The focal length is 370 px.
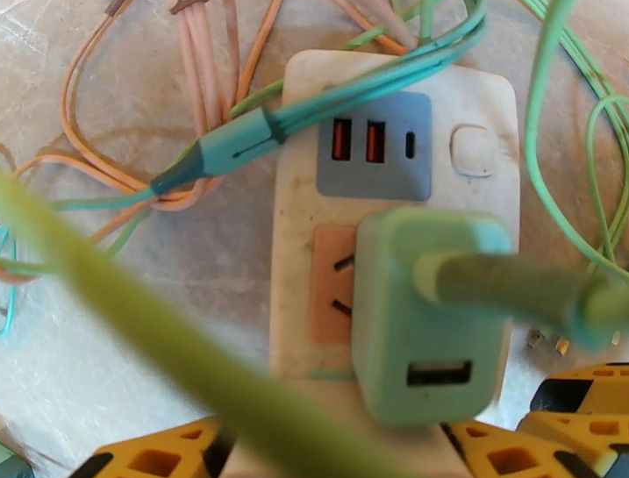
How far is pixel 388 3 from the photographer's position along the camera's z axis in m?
0.134

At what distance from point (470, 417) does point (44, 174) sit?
7.40 inches

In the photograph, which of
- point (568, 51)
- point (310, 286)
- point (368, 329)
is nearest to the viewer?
point (368, 329)

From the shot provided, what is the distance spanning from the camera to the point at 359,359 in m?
0.078

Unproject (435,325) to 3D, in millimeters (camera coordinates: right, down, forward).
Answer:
(21, 15, 59)

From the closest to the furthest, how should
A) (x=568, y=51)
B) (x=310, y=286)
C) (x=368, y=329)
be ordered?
1. (x=368, y=329)
2. (x=310, y=286)
3. (x=568, y=51)

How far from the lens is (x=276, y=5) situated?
0.436ft

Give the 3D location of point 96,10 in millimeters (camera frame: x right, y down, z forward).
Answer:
(-116, -120, 135)

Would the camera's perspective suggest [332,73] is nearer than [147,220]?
Yes

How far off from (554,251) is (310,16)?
5.70 inches

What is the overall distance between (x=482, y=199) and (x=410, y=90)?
0.039 metres

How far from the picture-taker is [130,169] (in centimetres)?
13.5

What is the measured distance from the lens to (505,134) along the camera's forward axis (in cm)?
10.2

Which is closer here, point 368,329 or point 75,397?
point 368,329

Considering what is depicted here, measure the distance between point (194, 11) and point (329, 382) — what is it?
4.22 inches

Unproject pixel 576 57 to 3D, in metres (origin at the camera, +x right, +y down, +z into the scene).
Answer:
(0.132, -0.093, 0.130)

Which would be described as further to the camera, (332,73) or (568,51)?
(568,51)

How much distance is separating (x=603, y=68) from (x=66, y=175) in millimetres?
277

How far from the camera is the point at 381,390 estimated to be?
61mm

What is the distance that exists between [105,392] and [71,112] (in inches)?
5.12

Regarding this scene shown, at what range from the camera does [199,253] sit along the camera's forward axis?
0.443 feet

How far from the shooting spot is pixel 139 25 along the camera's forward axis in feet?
0.443

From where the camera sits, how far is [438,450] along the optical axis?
0.195ft
